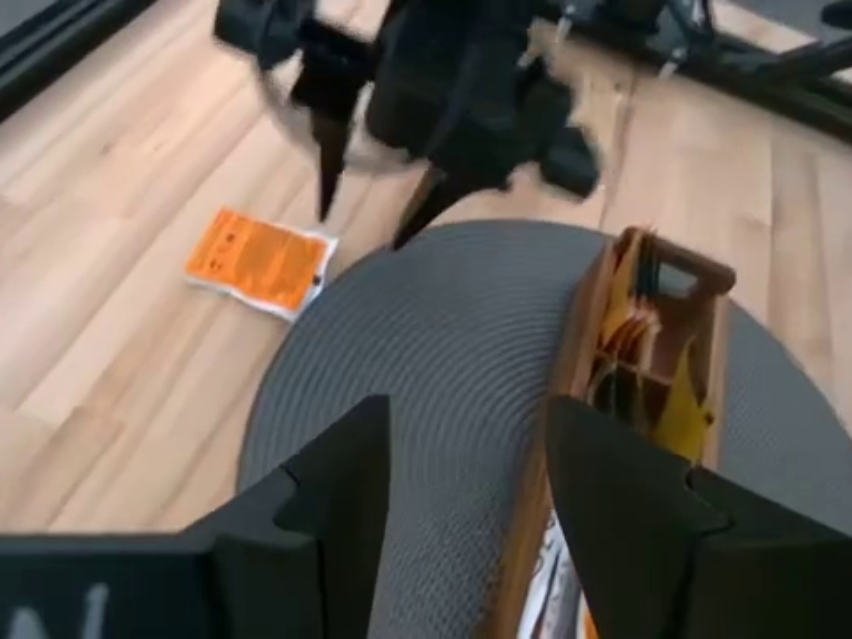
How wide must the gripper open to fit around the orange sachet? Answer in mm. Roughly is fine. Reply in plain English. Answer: I'd put it at 78 millimeters.
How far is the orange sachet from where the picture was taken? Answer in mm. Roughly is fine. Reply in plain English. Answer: Somewhere near 340 millimeters.
